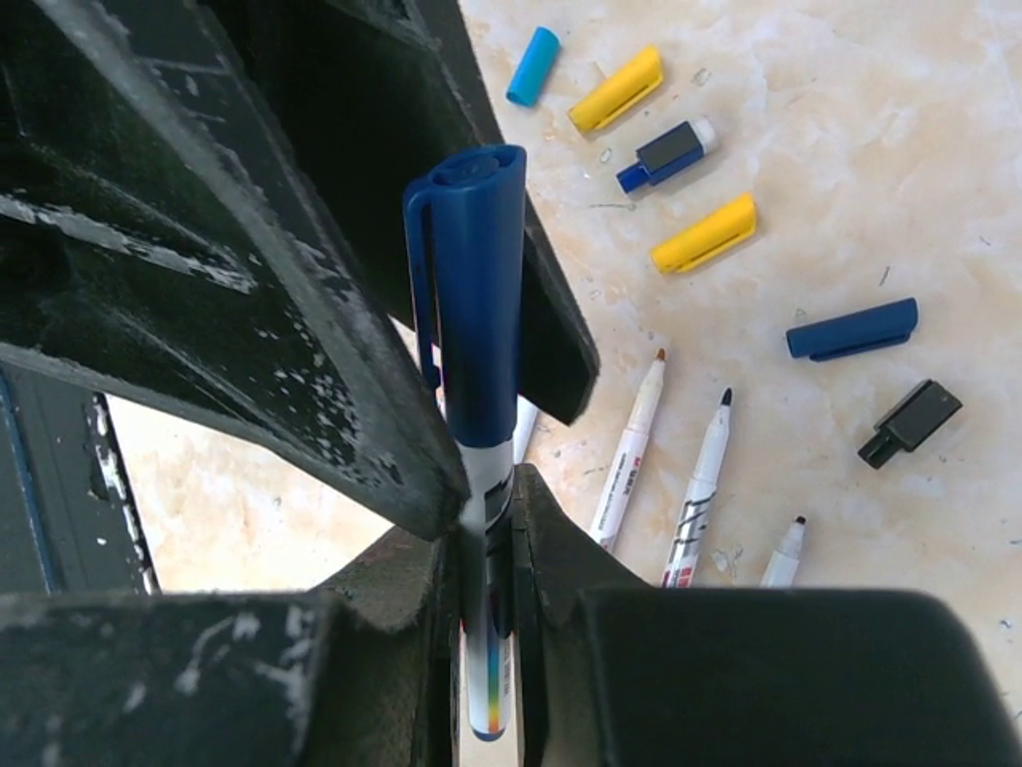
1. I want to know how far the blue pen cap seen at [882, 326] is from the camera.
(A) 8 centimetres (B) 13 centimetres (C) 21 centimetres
(C) 21 centimetres
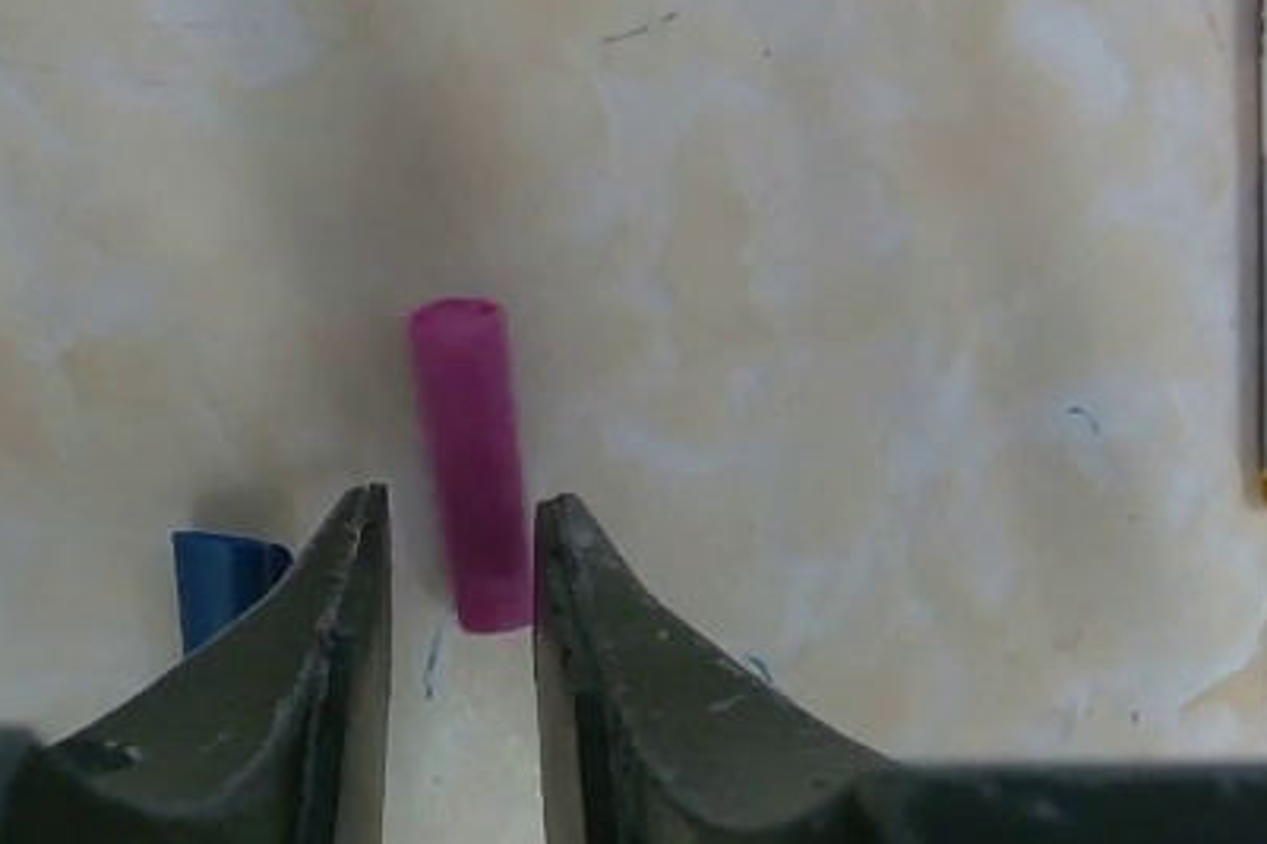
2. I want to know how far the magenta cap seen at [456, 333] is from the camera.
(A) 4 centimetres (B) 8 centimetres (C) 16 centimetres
(C) 16 centimetres
